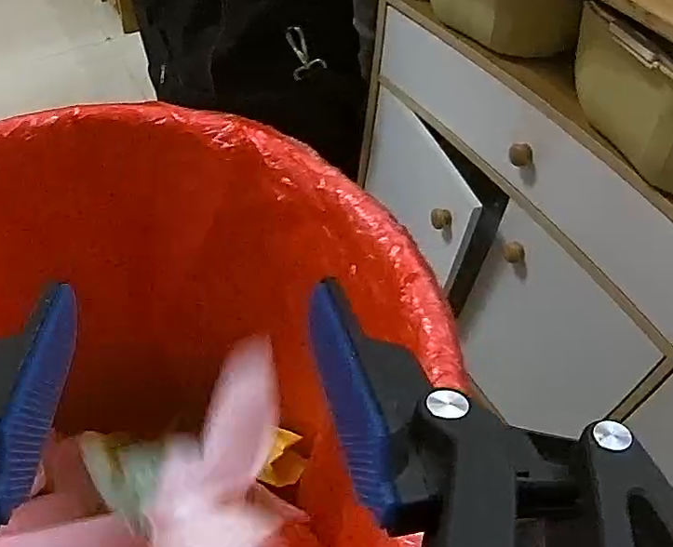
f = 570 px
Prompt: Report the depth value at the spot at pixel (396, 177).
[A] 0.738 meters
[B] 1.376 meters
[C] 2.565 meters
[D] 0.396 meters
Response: [A]

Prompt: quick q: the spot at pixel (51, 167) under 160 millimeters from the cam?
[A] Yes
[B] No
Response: [B]

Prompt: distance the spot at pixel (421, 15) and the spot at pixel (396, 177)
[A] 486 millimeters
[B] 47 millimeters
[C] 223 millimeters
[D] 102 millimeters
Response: [C]

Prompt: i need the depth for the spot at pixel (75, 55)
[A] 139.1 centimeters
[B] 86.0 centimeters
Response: [A]

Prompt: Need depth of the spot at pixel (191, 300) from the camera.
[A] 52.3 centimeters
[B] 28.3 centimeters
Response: [B]

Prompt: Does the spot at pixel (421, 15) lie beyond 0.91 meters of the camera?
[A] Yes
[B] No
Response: [B]

